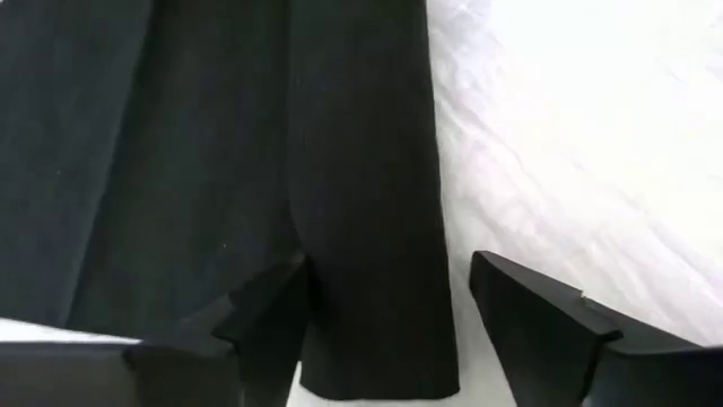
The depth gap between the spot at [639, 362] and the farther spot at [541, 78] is 2.8 in.
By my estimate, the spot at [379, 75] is 4.6 in from the camera.
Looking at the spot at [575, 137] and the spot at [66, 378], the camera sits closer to the spot at [66, 378].
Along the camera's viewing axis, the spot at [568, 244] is 4.2 in out.
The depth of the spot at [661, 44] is 4.4 in.
